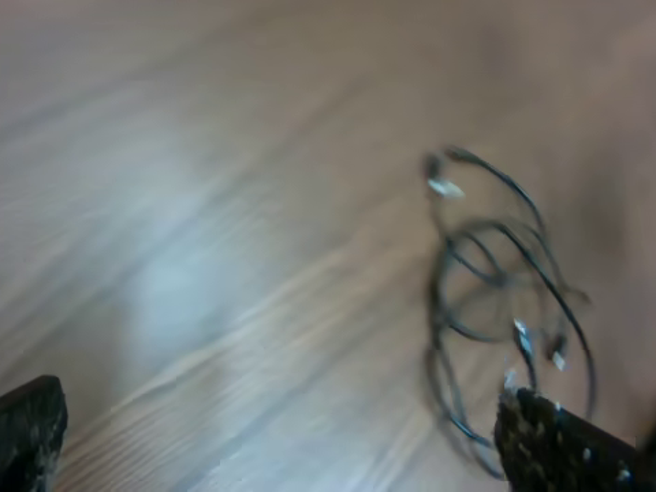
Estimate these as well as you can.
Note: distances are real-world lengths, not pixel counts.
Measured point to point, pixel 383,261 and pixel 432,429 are 15.5 cm apart.
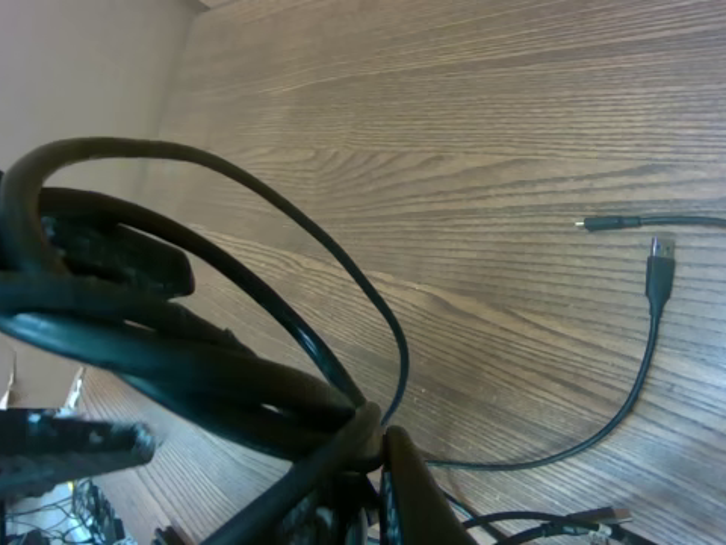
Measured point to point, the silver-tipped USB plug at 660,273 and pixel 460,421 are 17.8 cm apart.
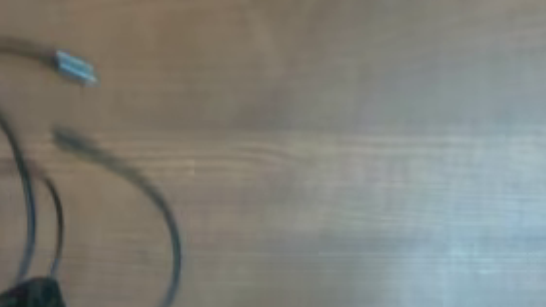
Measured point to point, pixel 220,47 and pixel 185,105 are 5.2 cm apart.
